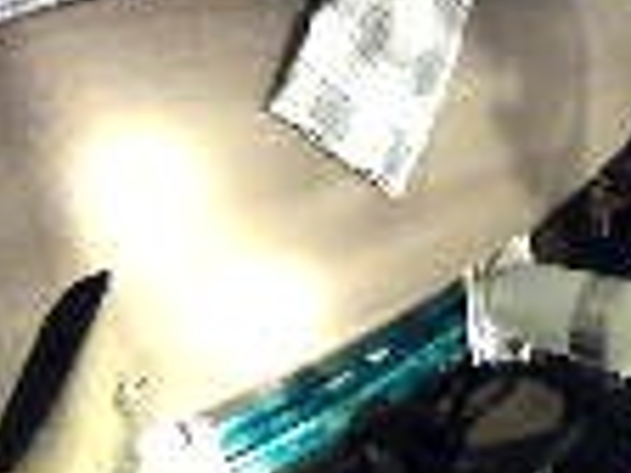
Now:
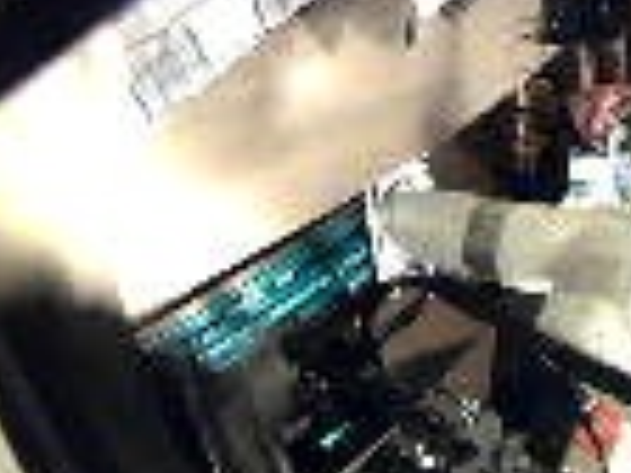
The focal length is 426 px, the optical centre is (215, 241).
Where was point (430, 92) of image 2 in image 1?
[542, 162]
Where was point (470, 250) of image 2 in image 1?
[579, 333]
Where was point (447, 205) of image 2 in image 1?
[553, 284]
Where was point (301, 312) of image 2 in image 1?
[389, 393]
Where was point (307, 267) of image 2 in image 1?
[400, 346]
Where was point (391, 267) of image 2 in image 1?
[487, 348]
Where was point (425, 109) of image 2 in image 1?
[536, 180]
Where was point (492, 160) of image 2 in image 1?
[565, 223]
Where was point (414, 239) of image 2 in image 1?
[514, 321]
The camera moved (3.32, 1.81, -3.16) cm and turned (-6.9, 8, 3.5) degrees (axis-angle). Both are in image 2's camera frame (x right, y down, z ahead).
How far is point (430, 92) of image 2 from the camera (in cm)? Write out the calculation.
In image 1: (542, 162)
Lens distortion: too large to triangulate
Depth by eye ≈ 40.4 cm
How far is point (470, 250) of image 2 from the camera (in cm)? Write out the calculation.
In image 1: (579, 333)
Lens distortion: too large to triangulate
Depth by eye ≈ 42.3 cm
